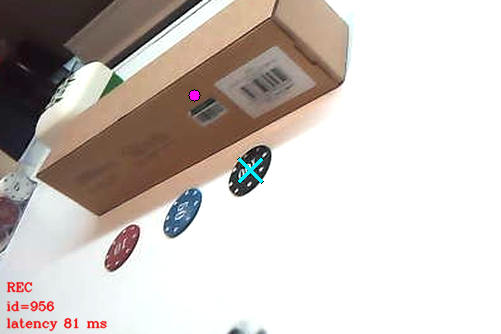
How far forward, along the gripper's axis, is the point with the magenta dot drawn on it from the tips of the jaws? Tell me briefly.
0.283m from the fingertips.

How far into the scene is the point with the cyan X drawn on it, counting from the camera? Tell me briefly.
0.384m or so.

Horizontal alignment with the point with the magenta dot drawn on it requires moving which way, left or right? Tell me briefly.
Hmm, left.

